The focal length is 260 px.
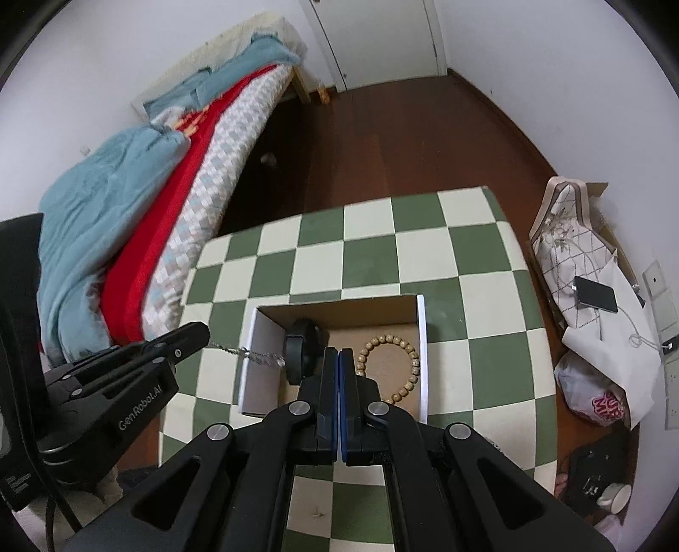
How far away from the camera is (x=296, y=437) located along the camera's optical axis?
69mm

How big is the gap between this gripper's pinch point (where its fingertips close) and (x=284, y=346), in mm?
161

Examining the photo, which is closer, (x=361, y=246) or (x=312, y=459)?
(x=312, y=459)

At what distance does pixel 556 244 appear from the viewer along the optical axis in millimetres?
486

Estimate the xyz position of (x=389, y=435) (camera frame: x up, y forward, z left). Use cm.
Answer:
(-4.2, 6.5, -1.5)

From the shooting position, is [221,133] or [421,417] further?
[221,133]

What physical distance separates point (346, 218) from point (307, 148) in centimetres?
121.7

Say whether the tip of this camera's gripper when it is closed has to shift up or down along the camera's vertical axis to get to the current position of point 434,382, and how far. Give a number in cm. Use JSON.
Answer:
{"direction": "down", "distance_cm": 6.6}

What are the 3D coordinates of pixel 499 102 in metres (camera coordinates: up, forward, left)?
(1.047, 0.976, -0.907)

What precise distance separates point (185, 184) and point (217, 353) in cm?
53.0

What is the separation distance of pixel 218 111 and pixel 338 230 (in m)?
1.03

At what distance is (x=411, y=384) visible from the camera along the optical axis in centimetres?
25.8

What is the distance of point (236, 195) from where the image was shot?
136.0 centimetres

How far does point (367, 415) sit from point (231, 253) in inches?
17.49

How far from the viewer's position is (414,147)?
3.661 ft

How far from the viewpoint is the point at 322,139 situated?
137.5 cm

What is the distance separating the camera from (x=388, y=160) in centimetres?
111.7

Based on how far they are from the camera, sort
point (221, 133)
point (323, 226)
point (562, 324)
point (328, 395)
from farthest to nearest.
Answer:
point (221, 133)
point (562, 324)
point (323, 226)
point (328, 395)

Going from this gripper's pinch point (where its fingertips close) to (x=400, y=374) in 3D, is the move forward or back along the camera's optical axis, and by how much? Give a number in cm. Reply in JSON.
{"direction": "forward", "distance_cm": 14.4}

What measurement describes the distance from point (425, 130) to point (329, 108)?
33.00 inches

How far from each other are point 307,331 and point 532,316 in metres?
0.27

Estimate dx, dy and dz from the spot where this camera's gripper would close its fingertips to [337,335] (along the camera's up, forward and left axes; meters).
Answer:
(-0.021, 0.188, 0.002)

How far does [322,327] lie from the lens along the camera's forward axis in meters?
0.32

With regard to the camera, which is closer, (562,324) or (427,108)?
(562,324)

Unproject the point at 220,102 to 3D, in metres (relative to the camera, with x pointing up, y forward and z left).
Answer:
(0.984, 1.024, 0.620)

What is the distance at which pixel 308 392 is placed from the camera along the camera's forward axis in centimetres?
9.2

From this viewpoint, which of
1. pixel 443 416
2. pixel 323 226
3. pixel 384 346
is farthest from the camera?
pixel 323 226
